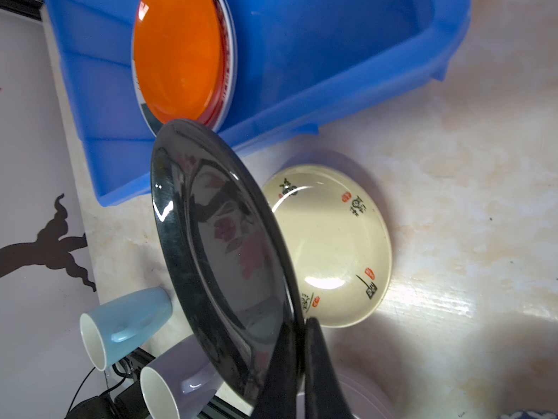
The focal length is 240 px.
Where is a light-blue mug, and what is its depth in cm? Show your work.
Position in the image: (124, 322)
Edge pixels: (115, 299), (138, 346)
Apparent size = sqrt((138 - 115)^2 + (346 - 299)^2) = 52 px
True size: about 7.5 cm
Depth = focal length * true size / apparent size = 240 * 7.5 / 52 = 34.6 cm
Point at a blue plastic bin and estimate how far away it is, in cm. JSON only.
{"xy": [334, 51], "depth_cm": 20.4}
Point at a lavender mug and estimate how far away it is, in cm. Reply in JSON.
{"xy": [181, 381], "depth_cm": 29.3}
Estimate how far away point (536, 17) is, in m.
0.142
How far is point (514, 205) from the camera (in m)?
0.161
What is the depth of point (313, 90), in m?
0.120
